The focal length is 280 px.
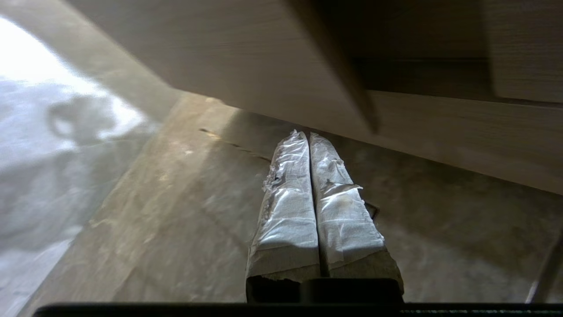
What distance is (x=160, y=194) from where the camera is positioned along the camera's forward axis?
0.395 metres

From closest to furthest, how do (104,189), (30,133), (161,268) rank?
(161,268) < (30,133) < (104,189)

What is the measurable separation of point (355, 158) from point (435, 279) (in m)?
0.101

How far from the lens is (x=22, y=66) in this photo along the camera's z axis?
39.2 centimetres

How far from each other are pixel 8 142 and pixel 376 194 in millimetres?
510

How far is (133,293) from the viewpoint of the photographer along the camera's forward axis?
0.307 meters

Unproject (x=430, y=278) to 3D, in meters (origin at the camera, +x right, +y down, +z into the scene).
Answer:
(0.080, 0.065, 0.152)

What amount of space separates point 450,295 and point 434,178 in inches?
2.67

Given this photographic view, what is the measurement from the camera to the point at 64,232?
1.588 feet

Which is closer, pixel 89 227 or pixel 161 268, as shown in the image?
pixel 161 268

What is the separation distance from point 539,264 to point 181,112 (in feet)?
1.656

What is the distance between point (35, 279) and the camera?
0.477m

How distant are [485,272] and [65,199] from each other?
0.573 metres

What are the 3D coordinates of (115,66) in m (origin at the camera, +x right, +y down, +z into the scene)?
(-0.277, -0.153, 0.463)

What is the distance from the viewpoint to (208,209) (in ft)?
1.008

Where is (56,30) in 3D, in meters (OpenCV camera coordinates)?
(-0.327, -0.185, 0.404)

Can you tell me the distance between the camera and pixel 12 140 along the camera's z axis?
0.407m

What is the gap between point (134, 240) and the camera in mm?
369

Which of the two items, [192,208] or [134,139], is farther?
[134,139]

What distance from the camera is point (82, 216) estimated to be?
19.53 inches

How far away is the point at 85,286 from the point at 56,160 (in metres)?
0.206

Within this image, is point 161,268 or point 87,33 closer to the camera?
point 161,268

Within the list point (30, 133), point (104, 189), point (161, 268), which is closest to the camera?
point (161, 268)
